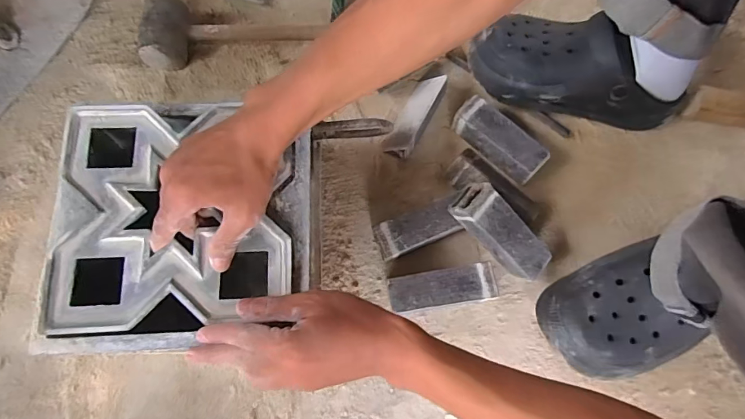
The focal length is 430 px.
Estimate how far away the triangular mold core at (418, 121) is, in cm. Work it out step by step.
Edge pixels: (444, 74), (396, 156)
Physical span ≈ 11.7 cm
Span in the image = √((444 - 396)² + (156 - 74)²) = 95 px
Distance = focal length · physical span / span in the image = 430 · 11.7 / 95 = 53.0 cm
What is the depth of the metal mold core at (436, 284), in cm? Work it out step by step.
Edge pixels: (388, 297), (495, 279)
Physical span ≈ 11.9 cm
Span in the image = √((495 - 388)² + (297 - 279)²) = 109 px
Distance = focal length · physical span / span in the image = 430 · 11.9 / 109 = 46.9 cm
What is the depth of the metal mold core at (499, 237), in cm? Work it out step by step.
Edge pixels: (463, 190), (543, 271)
Physical span ≈ 12.3 cm
Span in the image = √((543 - 463)² + (271 - 190)²) = 114 px
Distance = focal length · physical span / span in the image = 430 · 12.3 / 114 = 46.4 cm
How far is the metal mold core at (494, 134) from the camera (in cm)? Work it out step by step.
Edge pixels: (459, 108), (537, 171)
Physical span ≈ 12.3 cm
Span in the image = √((537 - 459)² + (171 - 108)²) = 100 px
Distance = focal length · physical span / span in the image = 430 · 12.3 / 100 = 52.9 cm
